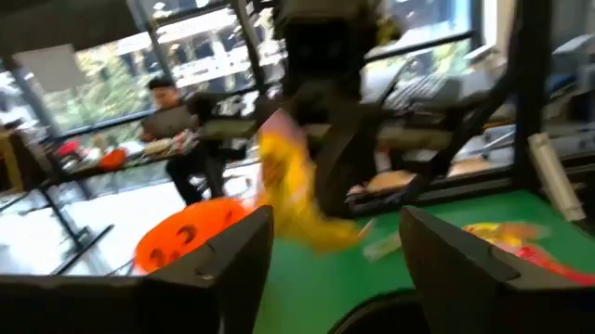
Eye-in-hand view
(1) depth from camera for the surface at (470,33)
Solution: About 3052 millimetres.
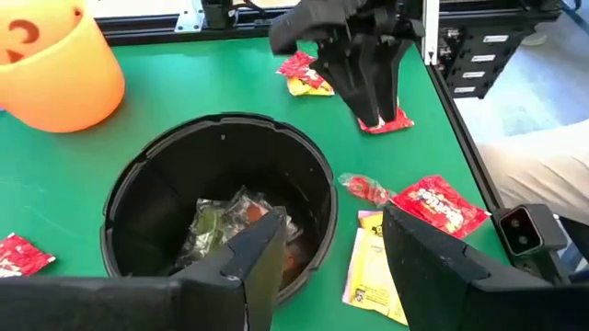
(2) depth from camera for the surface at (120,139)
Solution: About 434 millimetres.
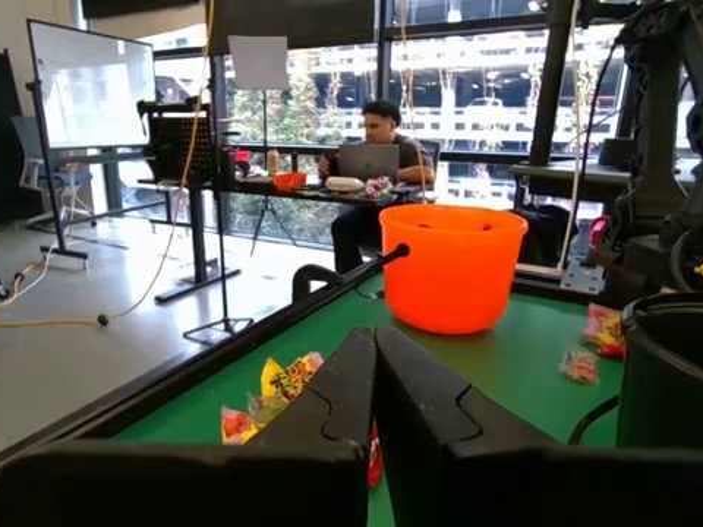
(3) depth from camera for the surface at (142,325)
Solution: About 2439 millimetres.
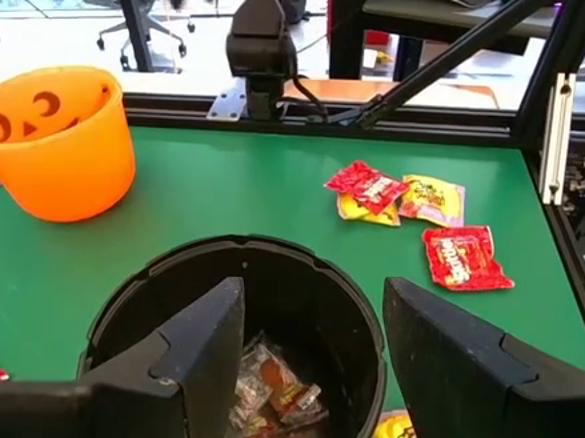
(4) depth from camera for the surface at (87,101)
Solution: About 539 millimetres.
